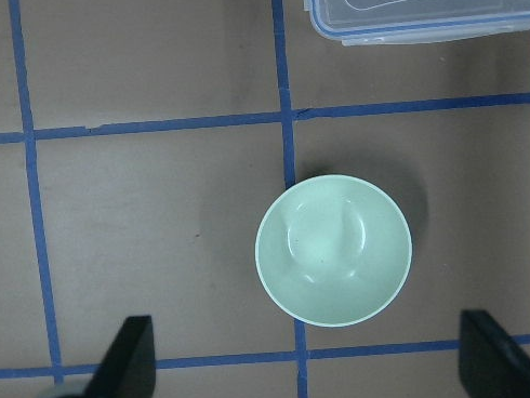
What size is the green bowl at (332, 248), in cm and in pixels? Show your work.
Real size ≈ 13.5 cm
Edge pixels: (255, 250), (411, 250)
Size in the image = 411 - 255 = 156 px
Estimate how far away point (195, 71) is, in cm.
46.7
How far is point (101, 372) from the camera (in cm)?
11.3
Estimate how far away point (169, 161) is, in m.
0.48
